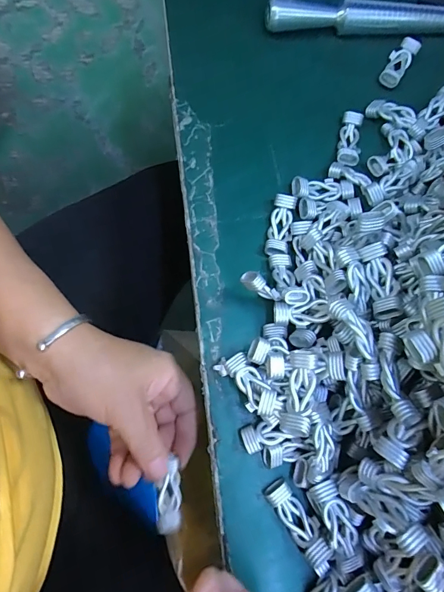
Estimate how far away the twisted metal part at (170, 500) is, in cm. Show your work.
Edges: (170, 455), (168, 535)
Physical size ≈ 5.3 cm
Apparent size = √((170 - 168)² + (535 - 455)²) = 80 px
Focal length ≈ 380 px
Depth = focal length × physical size / apparent size = 380 × 5.3 / 80 = 25.2 cm
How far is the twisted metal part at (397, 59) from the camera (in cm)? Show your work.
Edges: (413, 38), (383, 87)
Physical size ≈ 4.6 cm
Apparent size = √((413 - 383)² + (87 - 38)²) = 57 px
Depth = focal length × physical size / apparent size = 380 × 4.6 / 57 = 30.7 cm
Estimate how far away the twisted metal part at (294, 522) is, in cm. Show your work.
Edges: (273, 482), (329, 567)
Physical size ≈ 5.7 cm
Apparent size = √((329 - 273)² + (567 - 482)²) = 102 px
Depth = focal length × physical size / apparent size = 380 × 5.7 / 102 = 21.2 cm
